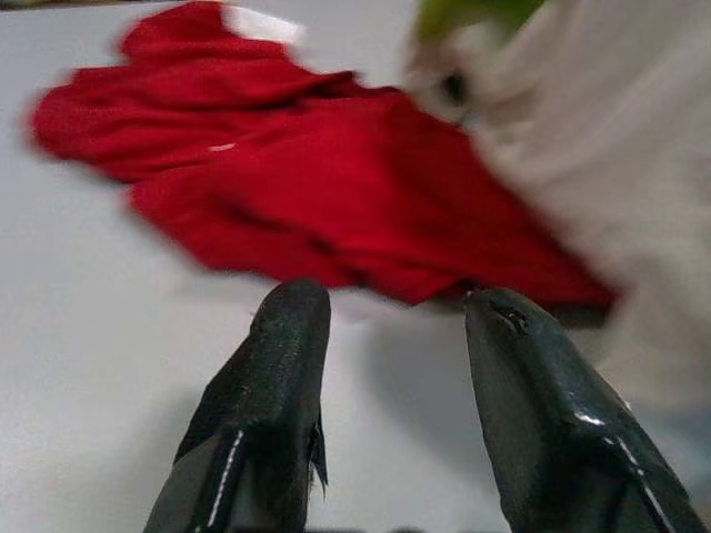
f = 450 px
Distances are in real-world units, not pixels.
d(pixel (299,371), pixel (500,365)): 3.3 cm
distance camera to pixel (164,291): 23.3 cm
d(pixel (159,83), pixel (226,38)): 16.0 cm
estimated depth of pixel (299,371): 6.5 cm
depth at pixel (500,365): 7.4 cm
